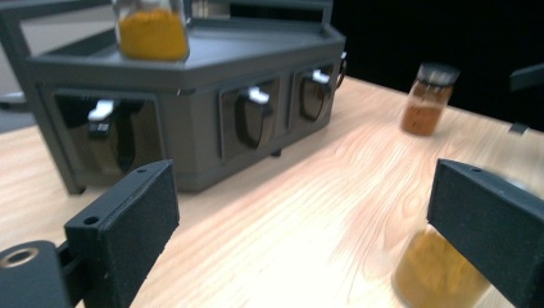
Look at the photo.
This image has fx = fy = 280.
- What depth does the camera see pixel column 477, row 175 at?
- 81 millimeters
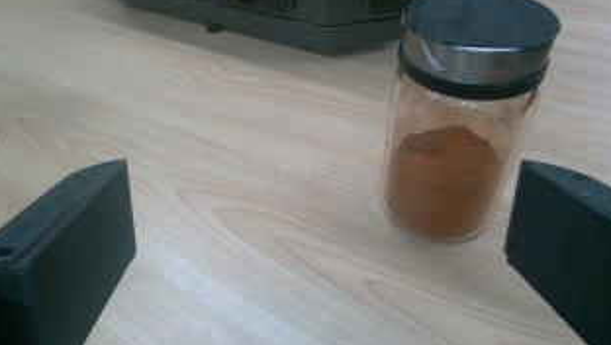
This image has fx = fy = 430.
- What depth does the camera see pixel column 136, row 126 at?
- 307 millimeters
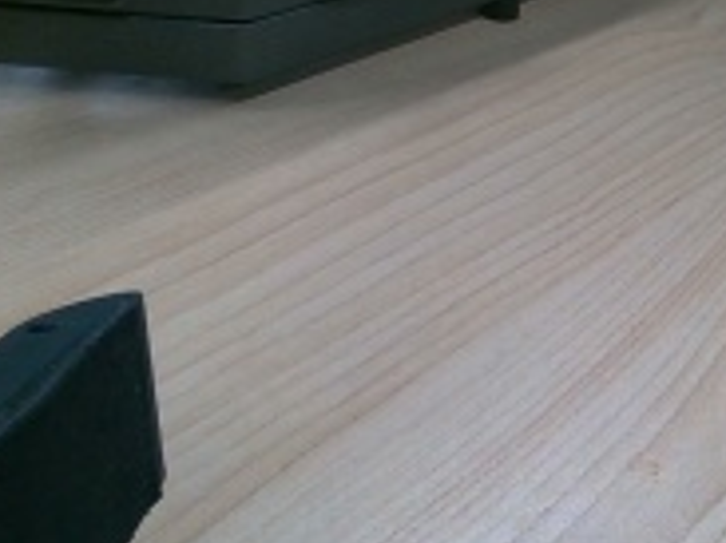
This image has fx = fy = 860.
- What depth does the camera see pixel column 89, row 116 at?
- 288 millimeters
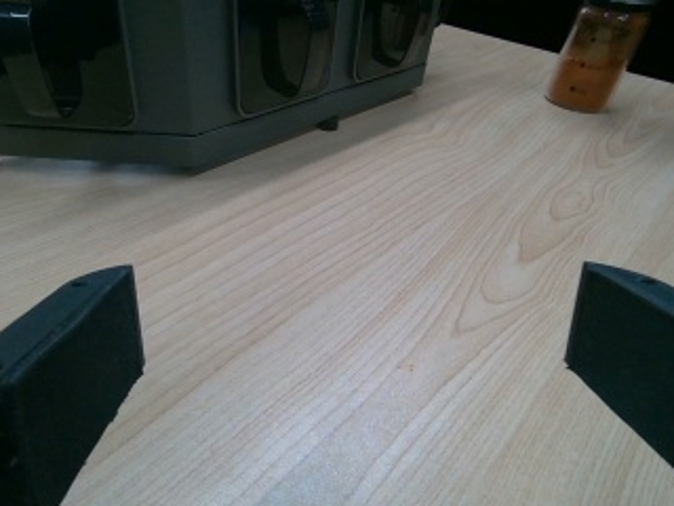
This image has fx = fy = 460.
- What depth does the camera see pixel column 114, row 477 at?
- 142 millimeters
